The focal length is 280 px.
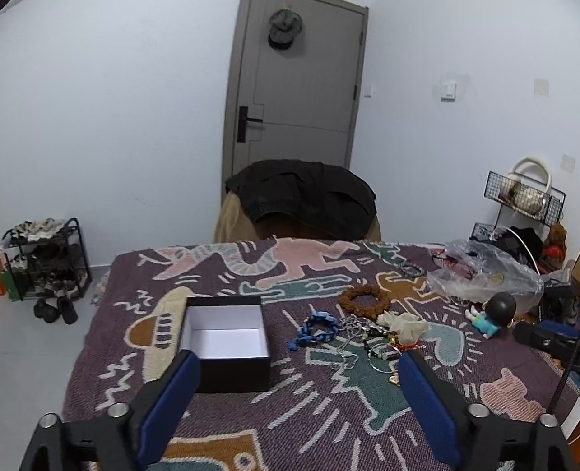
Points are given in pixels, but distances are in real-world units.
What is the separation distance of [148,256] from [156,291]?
0.119 metres

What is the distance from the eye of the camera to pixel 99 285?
47.8 cm

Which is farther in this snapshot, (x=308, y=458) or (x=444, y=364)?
(x=444, y=364)

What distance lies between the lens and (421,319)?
0.440 m

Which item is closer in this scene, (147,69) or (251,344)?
(251,344)

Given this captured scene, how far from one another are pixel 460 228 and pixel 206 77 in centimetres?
159.5

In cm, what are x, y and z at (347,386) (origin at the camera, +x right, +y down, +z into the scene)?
(7.1, 18.4, 30.1)

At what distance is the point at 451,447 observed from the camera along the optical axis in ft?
0.172

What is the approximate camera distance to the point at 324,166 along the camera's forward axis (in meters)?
0.941

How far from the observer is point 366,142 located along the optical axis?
5.691ft

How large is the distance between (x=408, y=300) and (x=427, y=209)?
902 millimetres

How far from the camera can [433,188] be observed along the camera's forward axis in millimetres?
1188

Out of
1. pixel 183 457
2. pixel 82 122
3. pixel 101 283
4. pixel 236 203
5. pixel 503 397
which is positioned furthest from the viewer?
pixel 82 122

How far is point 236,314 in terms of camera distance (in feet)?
1.194

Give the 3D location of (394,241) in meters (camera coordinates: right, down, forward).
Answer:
(0.590, 0.024, 1.495)

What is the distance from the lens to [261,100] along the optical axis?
1.605 metres

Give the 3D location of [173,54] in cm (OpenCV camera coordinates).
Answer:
(-69.9, -112.8, 131.7)

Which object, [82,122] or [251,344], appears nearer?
[251,344]

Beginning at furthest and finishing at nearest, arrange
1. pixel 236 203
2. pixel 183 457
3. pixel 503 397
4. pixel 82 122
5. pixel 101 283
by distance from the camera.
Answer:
pixel 82 122 > pixel 236 203 > pixel 101 283 > pixel 503 397 > pixel 183 457

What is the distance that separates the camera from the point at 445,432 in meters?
0.059

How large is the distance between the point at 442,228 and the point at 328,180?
25.16 inches

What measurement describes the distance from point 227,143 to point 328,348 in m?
1.553

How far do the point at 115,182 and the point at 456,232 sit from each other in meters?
1.914
